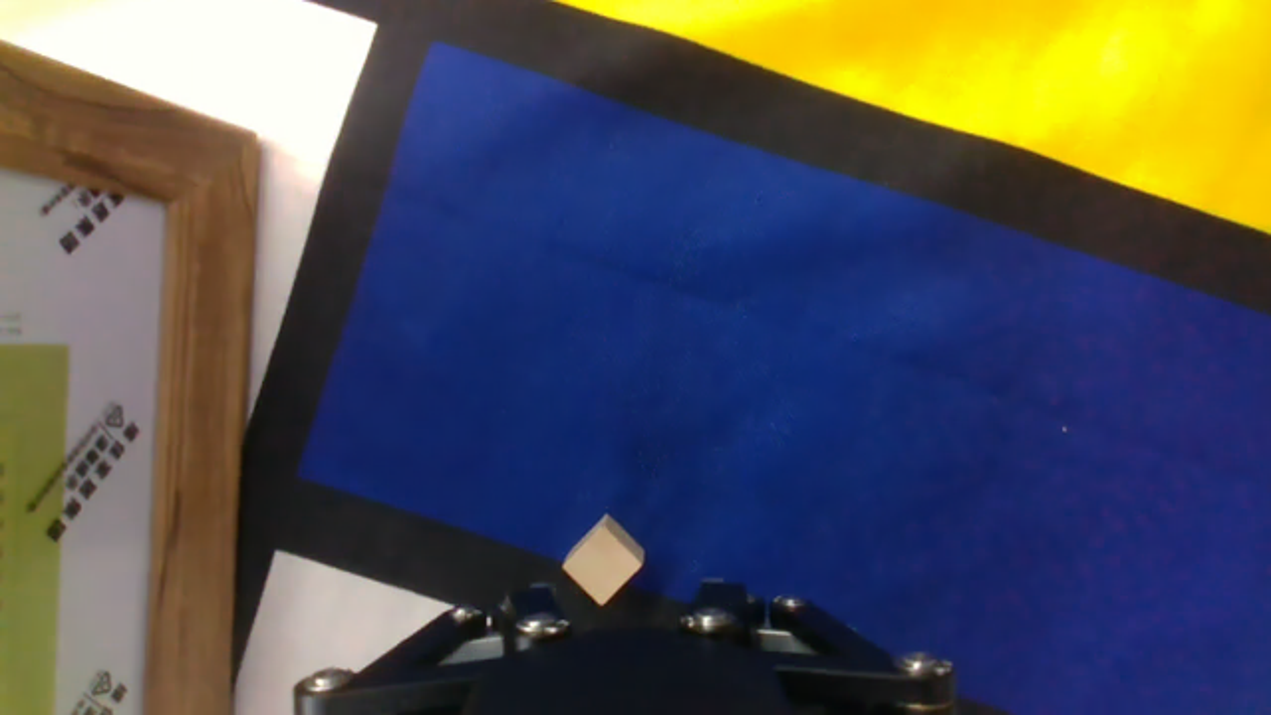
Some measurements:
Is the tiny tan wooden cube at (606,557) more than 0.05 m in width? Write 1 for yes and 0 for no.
0
